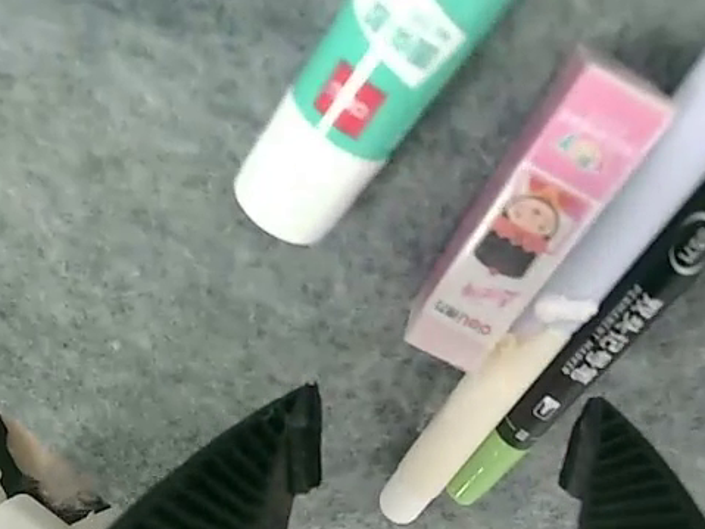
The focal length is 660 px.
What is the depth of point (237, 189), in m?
0.121
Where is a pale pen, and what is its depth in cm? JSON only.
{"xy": [598, 274], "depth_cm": 12.3}
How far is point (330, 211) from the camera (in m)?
0.120
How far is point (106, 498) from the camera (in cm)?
19.9
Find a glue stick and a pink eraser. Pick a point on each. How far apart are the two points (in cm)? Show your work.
Glue stick: at (378, 83), depth ~ 10.2 cm
Pink eraser: at (540, 232), depth ~ 11.6 cm
Offset in the image plane ~ 3.5 cm
Depth offset = 11.6 - 10.2 = 1.4 cm
Total distance = sqrt(offset in the image plane**2 + depth offset**2) = sqrt(3.5**2 + 1.4**2) = 3.8 cm
